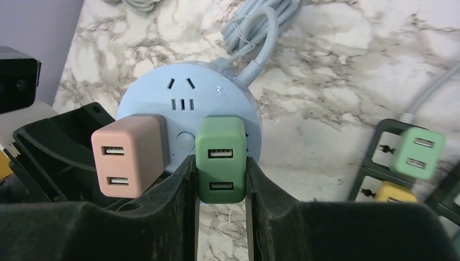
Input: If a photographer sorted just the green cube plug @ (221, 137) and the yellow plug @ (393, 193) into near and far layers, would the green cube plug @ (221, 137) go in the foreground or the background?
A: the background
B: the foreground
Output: B
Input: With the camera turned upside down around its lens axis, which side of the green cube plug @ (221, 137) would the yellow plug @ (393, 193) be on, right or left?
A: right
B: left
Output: B
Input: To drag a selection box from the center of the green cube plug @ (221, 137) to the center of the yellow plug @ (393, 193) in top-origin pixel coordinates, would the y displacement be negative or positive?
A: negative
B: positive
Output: B
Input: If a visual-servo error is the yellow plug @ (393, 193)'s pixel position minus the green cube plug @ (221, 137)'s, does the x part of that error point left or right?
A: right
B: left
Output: A
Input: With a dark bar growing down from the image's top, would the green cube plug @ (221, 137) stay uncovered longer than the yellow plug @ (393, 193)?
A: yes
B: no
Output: B
